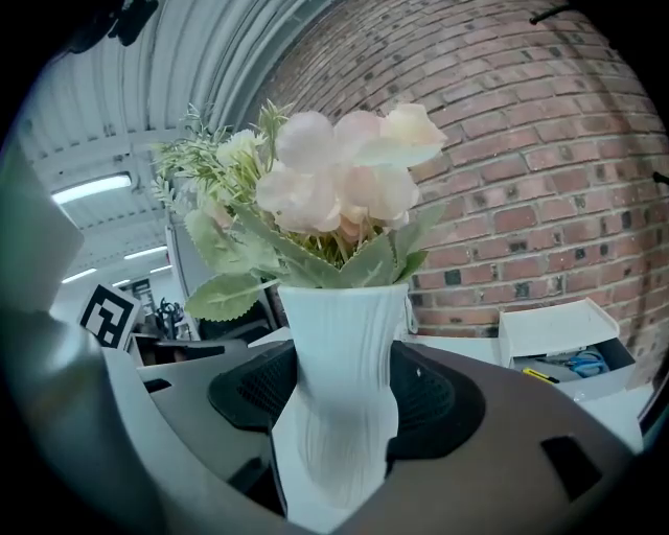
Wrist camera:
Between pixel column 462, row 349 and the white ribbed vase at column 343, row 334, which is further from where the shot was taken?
Pixel column 462, row 349, it's more distant.

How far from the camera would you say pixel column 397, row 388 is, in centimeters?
Close to 7.3 centimeters.

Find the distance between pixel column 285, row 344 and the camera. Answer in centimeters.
It's about 8.5 centimeters away.

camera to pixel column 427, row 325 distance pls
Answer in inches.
I'd say 17.1 inches.

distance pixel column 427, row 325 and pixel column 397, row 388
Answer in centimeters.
About 45.1 centimeters.

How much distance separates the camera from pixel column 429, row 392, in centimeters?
That's 5.2 centimeters.

